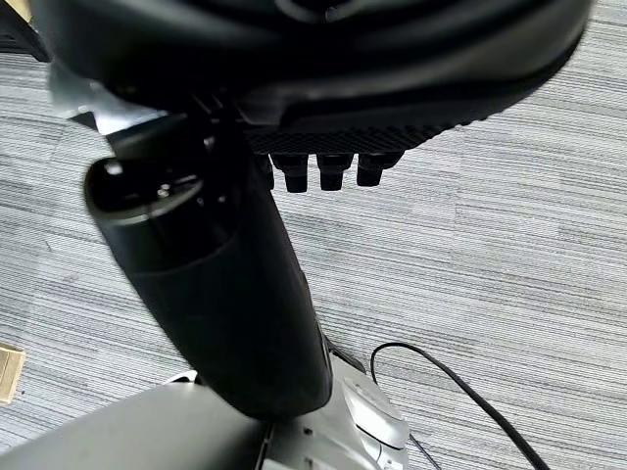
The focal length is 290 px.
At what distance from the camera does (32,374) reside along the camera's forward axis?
2.177 ft

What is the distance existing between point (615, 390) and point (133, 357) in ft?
3.16

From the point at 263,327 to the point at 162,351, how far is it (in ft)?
2.27

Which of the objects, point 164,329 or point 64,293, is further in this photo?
point 64,293

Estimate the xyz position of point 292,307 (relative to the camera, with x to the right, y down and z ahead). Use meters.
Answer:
(-0.005, 0.016, 0.075)

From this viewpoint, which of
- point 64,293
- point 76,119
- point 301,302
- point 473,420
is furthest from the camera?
point 64,293

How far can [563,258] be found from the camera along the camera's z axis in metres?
0.60

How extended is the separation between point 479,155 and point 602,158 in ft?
0.83

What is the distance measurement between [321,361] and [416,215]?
1.989 ft

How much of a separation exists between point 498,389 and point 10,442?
103.3 centimetres

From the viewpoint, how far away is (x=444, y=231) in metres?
0.64

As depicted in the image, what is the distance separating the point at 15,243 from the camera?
755mm

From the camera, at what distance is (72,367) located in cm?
65.9

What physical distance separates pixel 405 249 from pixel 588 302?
1.186 feet

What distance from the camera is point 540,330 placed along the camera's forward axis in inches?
22.66

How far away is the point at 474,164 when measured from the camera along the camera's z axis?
0.66 meters

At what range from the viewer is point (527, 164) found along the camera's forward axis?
651 millimetres

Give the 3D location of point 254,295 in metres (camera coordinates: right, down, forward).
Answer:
(-0.012, 0.011, 0.063)

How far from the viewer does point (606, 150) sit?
2.087 ft

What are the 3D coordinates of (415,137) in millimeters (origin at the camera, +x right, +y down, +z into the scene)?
(24, -24, 68)

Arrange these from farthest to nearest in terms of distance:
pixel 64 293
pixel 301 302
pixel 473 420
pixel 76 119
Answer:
pixel 64 293
pixel 473 420
pixel 301 302
pixel 76 119

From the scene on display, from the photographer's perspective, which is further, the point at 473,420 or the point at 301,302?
the point at 473,420

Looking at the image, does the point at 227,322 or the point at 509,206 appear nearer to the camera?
the point at 227,322
